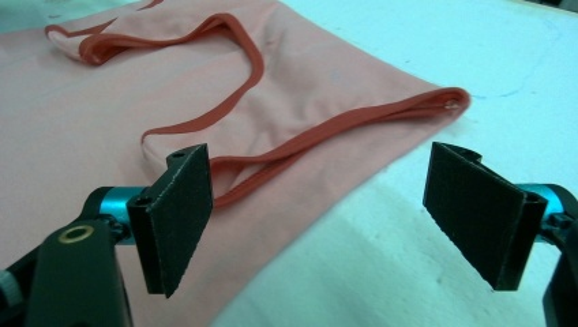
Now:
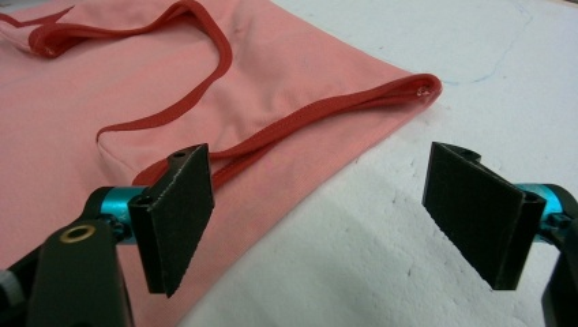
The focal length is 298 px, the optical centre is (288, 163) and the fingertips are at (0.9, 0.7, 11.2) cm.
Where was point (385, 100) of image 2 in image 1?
[413, 112]
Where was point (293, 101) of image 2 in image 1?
[324, 111]
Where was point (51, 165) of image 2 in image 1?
[97, 164]
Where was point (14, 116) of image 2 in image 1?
[64, 118]
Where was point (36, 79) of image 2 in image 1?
[83, 85]
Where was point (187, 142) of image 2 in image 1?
[223, 146]
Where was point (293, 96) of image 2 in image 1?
[324, 105]
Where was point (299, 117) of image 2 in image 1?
[330, 126]
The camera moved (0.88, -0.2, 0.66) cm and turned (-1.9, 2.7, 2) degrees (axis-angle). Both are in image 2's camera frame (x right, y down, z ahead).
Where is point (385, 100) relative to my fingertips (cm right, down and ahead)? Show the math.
Same point in image 1: (413, 112)
Lens distortion: small
Without the rotation = (413, 112) rotated by (1.9, -2.7, -2) degrees = (396, 99)
Parallax in x = 396 - 385 = 11 px
Pixels from centre = 396 - 288 = 108 px
Depth = (focal length * move right - pixels from centre * move ahead) / parallax = (298 * 0.88 - 108 * 0.66) / 11 = (262.24 - 71.28) / 11 = 190.96 / 11 = 17.4 cm
Right of the camera = (x - centre x) * depth / focal length = (385 - 288) * 17.4 / 298 = 5.7 cm
Down from the camera = (y - centre y) * depth / focal length = (100 - 163) * 17.4 / 298 = -3.7 cm
Offset = (right, down, depth) - fingertips = (5.7, -3.7, 17.4) - (0.9, 0.7, 11.2) = (4.8, -4.4, 6.2) cm
Is that point where the fingertips would close? no
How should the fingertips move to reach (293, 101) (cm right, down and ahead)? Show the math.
Same point in image 1: (324, 111)
Lens distortion: small
Without the rotation = (324, 111) rotated by (1.9, -2.7, -2) degrees = (308, 100)
Parallax in x = 308 - 293 = 15 px
Pixels from centre = 308 - 288 = 20 px
Depth = (focal length * move right - pixels from centre * move ahead) / parallax = (298 * 0.88 - 20 * 0.66) / 15 = (262.24 - 13.2) / 15 = 249.04 / 15 = 16.6 cm
Right of the camera = (x - centre x) * depth / focal length = (293 - 288) * 16.6 / 298 = 0.3 cm
Down from the camera = (y - centre y) * depth / focal length = (101 - 163) * 16.6 / 298 = -3.5 cm
Offset = (right, down, depth) - fingertips = (0.3, -3.5, 16.6) - (0.9, 0.7, 11.2) = (-0.6, -4.2, 5.4) cm
Is that point where the fingertips would close? no
